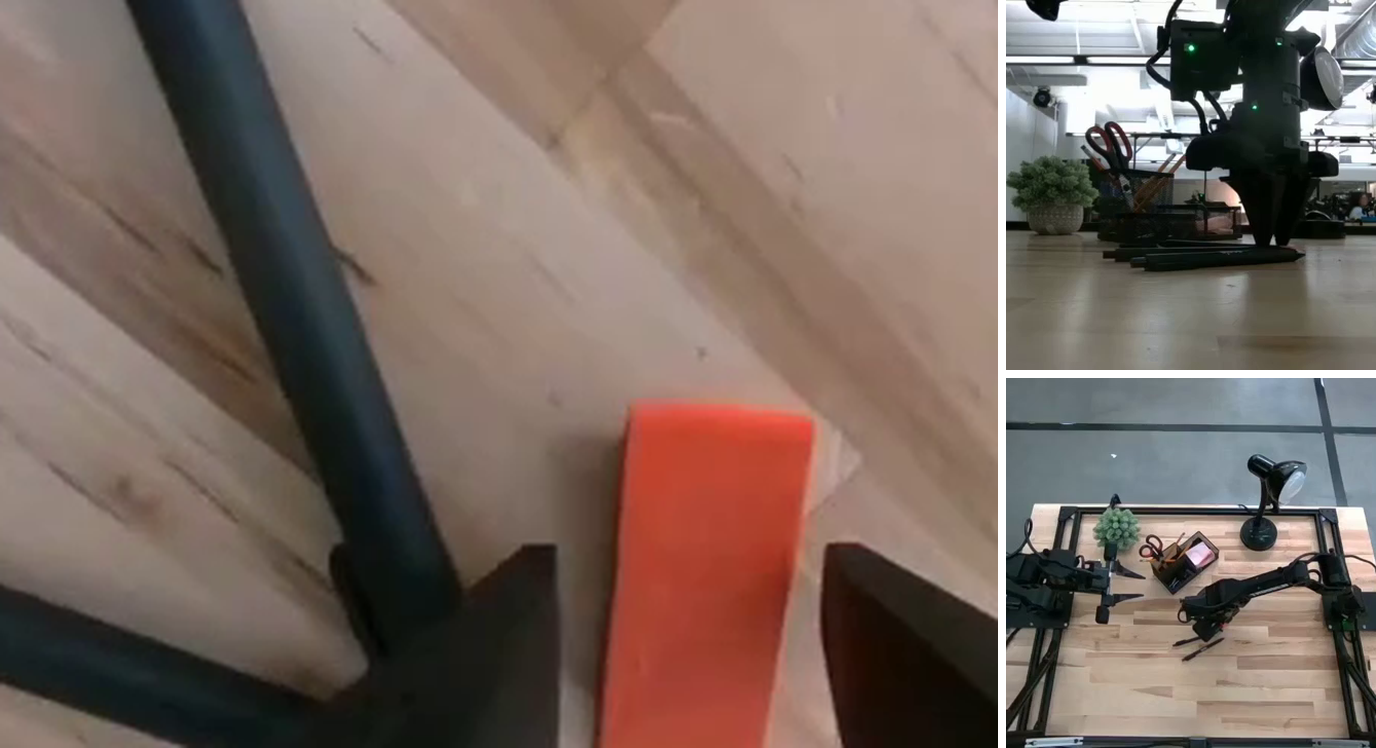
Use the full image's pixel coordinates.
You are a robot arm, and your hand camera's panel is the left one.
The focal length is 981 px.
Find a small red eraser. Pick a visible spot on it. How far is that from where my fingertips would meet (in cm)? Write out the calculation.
Where the fingertips would meet: pixel (707, 576), depth ≈ 10.9 cm
Small red eraser: pixel (707, 586), depth ≈ 10.9 cm
Forward = object depth - fingertip depth = 10.9 - 10.9 = 0.0 cm
Right of the fingertips ≈ 0.0 cm
Down from the fingertips ≈ 0.1 cm
Distance = √(forward² + right² + down²) = √(0.0² + 0.0² + 0.1²) = 0.1 cm
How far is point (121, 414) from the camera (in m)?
0.104
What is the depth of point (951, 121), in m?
0.100
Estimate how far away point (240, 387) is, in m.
0.104
